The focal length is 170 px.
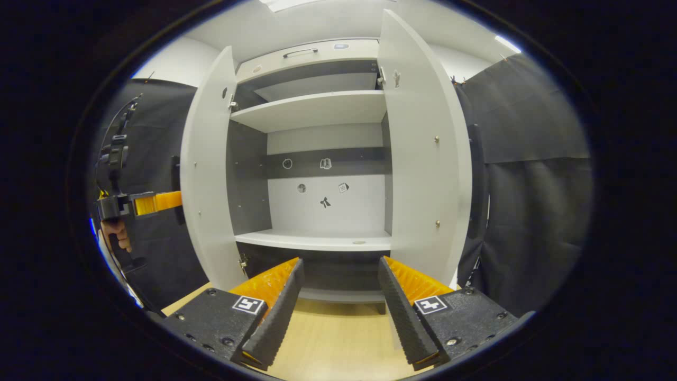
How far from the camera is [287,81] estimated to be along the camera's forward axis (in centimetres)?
44.3

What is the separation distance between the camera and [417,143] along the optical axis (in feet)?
0.659

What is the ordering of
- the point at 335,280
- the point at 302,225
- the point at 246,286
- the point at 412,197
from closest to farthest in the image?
the point at 246,286 < the point at 412,197 < the point at 335,280 < the point at 302,225

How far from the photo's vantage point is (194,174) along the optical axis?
1.204 ft

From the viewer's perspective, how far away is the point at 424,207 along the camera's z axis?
7.60 inches

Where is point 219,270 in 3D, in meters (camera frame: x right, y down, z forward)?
(-0.389, 0.278, 0.396)

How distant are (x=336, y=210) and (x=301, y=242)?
24.3cm

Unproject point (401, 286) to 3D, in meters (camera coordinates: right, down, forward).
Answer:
(0.043, 0.071, 0.095)

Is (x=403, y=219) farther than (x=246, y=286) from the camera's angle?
Yes

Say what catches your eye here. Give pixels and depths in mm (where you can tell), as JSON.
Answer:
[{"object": "high shelf", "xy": [312, 108], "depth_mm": 438}, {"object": "light wooden floor", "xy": [333, 344]}, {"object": "shoe cabinet", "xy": [317, 206], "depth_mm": 682}]

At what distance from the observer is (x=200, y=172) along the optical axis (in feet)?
1.257

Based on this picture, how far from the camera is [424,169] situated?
0.185 m

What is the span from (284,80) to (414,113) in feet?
1.610

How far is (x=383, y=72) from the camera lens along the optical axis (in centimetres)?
30.6

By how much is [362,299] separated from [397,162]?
503 millimetres

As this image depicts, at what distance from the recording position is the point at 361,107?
17.39 inches

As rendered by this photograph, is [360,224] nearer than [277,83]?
No

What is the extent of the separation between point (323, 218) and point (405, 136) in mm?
519
